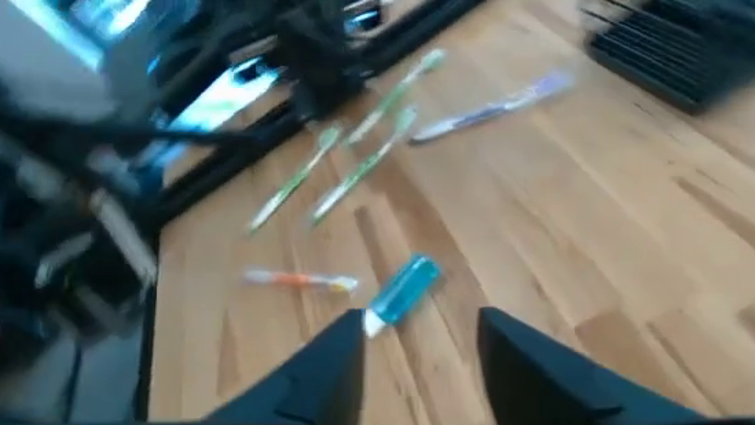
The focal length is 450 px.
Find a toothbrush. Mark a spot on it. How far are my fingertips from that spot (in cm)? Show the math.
Where the fingertips would meet: at (428, 323), depth ≈ 10.9 cm
Toothbrush: at (433, 59), depth ≈ 60.7 cm
Ahead = object depth - fingertip depth = 60.7 - 10.9 = 49.8 cm
Right of the fingertips ≈ 5.6 cm
Down from the fingertips ≈ -27.5 cm
Total distance = √(ahead² + right² + down²) = √(49.8² + 5.6² + (-27.5)²) = 57.2 cm
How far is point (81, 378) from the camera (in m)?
2.11
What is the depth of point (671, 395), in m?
0.29
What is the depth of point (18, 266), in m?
0.72
